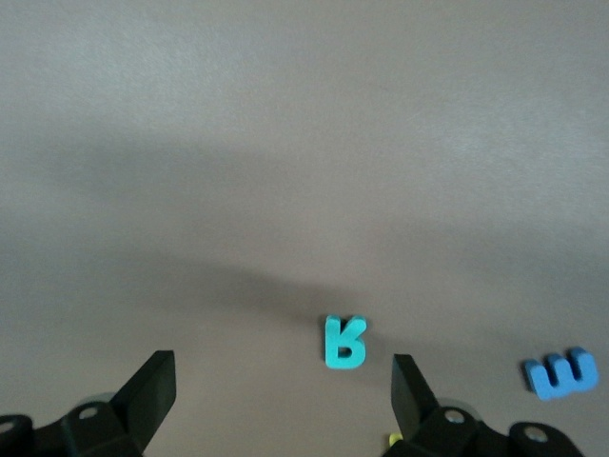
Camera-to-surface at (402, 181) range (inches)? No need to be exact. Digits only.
9

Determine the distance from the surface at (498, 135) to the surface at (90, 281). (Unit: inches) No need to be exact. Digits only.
11

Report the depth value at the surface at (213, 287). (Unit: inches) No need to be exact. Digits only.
9

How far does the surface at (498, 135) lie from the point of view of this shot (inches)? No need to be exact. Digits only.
8

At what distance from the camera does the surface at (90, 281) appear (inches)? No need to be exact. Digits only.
10

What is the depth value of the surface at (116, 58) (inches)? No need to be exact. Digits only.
9

